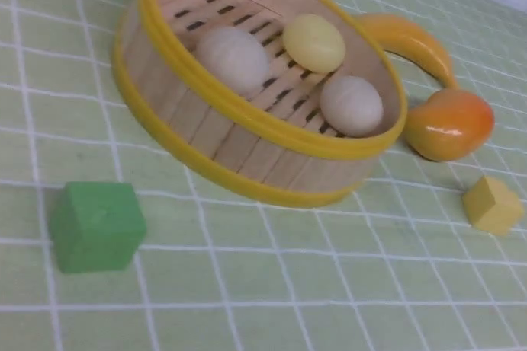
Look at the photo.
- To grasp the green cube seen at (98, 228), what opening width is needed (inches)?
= 2.0
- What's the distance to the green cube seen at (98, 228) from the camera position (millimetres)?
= 350
